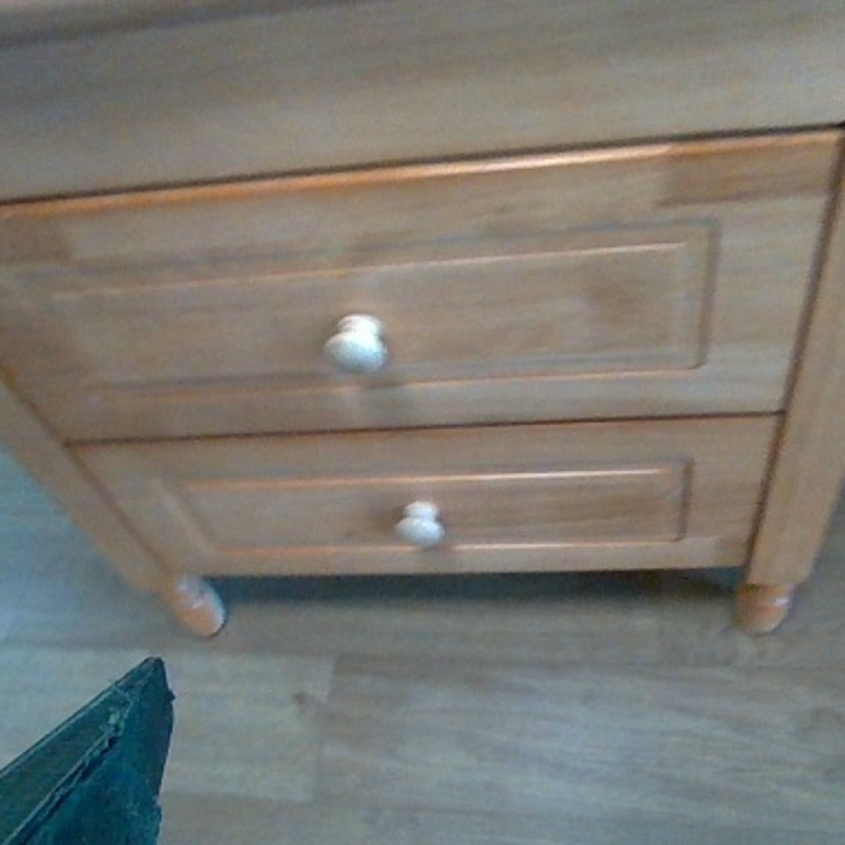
in the image, relative to the round pale knob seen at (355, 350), is the wooden drawer seen at (708, 40) left or right?
=> right
Starting at the round pale knob in the picture, would you move down or up to reach the wooden drawer seen at (708, 40)?
=> up
